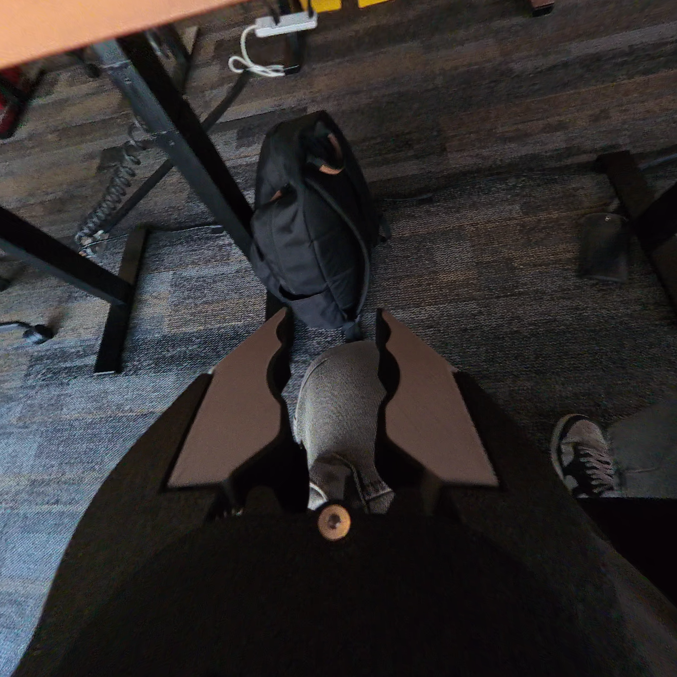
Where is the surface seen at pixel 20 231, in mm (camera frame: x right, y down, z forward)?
(-776, -260, 693)

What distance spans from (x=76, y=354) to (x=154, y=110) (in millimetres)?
920

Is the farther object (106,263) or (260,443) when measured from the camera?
(106,263)

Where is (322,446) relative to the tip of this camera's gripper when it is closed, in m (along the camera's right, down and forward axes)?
(-0.012, 0.098, 0.067)

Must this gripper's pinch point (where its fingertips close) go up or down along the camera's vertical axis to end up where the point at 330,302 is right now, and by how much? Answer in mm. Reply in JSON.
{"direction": "up", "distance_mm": 74}

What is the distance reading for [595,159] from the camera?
878 millimetres

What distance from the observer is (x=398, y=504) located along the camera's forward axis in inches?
2.26

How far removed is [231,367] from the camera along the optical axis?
0.094 meters

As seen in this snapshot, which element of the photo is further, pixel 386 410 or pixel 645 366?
pixel 645 366

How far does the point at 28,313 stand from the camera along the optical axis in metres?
1.068

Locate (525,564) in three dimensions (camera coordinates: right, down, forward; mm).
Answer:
(32, 39, 49)

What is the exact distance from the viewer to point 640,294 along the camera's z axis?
0.724 m

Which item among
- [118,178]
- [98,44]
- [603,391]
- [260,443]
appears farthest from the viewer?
[118,178]

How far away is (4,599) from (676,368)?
1759mm

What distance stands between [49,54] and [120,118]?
1.941 m

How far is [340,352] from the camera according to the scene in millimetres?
268

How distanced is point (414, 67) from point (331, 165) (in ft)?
3.739

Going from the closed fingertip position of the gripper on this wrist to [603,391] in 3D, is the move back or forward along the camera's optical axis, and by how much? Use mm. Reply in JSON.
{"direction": "forward", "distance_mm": 514}

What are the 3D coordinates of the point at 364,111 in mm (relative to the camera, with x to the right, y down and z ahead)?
(102, -902, 1129)

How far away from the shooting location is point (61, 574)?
0.159 ft

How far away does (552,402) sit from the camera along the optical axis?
677mm

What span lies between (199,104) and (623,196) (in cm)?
170.5

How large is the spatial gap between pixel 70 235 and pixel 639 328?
6.436ft

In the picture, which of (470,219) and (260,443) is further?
(470,219)

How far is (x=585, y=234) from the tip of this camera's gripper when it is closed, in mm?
974

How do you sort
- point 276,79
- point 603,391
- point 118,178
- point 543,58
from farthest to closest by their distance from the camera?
point 276,79
point 543,58
point 118,178
point 603,391

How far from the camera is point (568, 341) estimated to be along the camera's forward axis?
71.6cm
